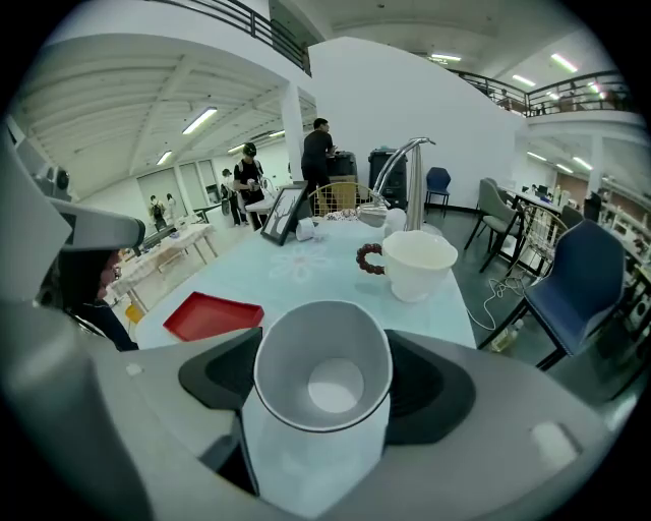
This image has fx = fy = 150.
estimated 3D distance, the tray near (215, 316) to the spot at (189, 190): 6436 mm
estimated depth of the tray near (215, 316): 238 mm
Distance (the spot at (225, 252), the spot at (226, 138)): 5515 mm
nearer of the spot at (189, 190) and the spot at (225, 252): the spot at (225, 252)
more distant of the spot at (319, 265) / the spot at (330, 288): the spot at (319, 265)
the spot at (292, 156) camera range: 2265 mm
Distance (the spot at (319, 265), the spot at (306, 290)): 80 mm
